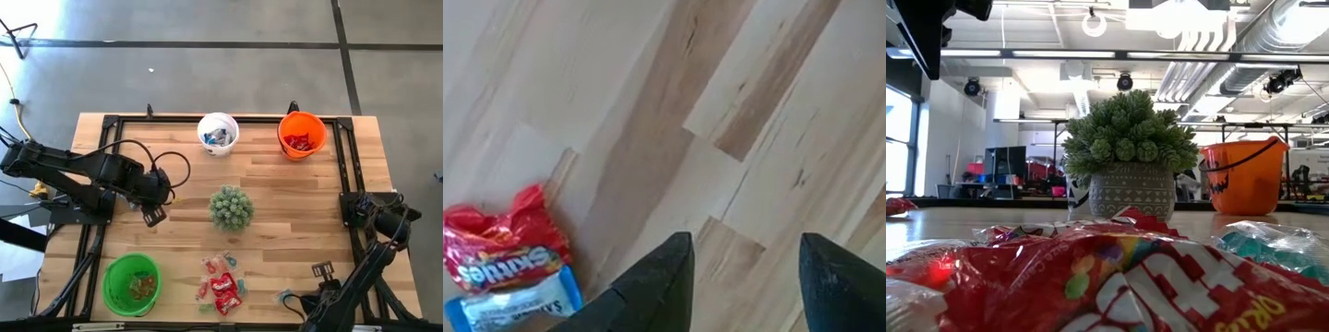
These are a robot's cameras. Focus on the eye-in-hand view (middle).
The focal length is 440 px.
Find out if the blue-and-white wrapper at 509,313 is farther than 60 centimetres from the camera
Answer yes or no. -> no
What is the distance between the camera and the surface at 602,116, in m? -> 0.279 metres
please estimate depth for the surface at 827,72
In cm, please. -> 26.6 centimetres
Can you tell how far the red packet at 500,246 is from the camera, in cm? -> 26.6 centimetres
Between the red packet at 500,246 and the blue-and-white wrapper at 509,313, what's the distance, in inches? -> 1.8 inches
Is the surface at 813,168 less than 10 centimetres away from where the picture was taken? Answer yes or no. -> no
